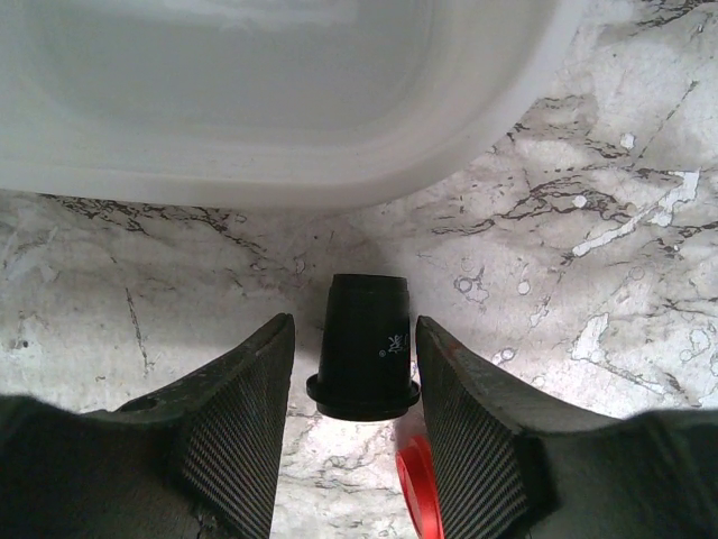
### Estimate the distance from the camera to the surface at (378, 402). Use inches.
5.0 inches

### Depth reading at the surface at (673, 101)? Use inches.
5.5 inches

### Depth reading at the surface at (256, 472)? Use inches.
3.9 inches

### Which is nearer to us in this shot, the surface at (277, 504) or the surface at (371, 110)?
the surface at (371, 110)

### Distance of the surface at (57, 54) from the lens? Use inches.
5.5 inches

### Please report the distance between the lens and the surface at (361, 80). Use inches.
5.5 inches

